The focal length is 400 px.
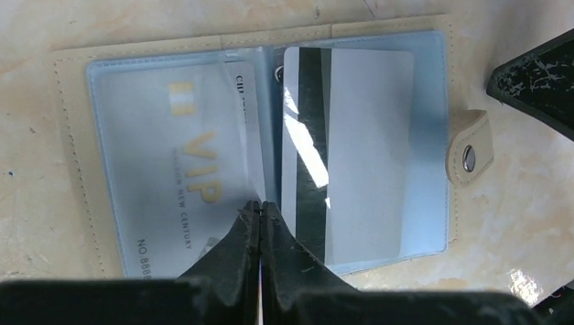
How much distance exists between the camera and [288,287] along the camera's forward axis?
74 mm

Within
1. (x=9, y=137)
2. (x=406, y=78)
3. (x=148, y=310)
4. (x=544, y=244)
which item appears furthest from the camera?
(x=544, y=244)

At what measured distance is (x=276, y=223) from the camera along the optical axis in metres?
0.12

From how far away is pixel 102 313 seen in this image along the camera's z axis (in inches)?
1.20

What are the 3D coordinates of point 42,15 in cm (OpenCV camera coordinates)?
(-8.1, -4.9, 12.4)

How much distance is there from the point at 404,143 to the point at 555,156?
9.3 cm

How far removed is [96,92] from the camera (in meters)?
0.13

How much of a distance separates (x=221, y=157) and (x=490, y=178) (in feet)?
0.43

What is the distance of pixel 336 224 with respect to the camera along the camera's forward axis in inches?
6.45

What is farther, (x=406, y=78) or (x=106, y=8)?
(x=406, y=78)

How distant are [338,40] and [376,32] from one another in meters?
0.02

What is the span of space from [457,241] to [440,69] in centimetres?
8.3

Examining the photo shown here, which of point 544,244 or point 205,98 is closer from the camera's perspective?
point 205,98

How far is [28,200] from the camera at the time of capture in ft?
0.43

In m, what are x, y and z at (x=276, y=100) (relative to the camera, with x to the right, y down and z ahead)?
(-0.004, -0.023, 0.149)

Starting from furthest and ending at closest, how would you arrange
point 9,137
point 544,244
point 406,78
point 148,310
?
point 544,244 > point 406,78 > point 9,137 > point 148,310

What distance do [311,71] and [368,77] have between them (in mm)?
25

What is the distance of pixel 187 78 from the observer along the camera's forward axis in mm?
137

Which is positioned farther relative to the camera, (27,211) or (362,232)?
(362,232)

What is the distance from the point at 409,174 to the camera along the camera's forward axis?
0.17 meters

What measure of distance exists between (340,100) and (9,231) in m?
0.13

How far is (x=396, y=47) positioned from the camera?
16.4cm

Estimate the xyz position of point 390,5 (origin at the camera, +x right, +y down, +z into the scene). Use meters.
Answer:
(0.042, -0.064, 0.163)
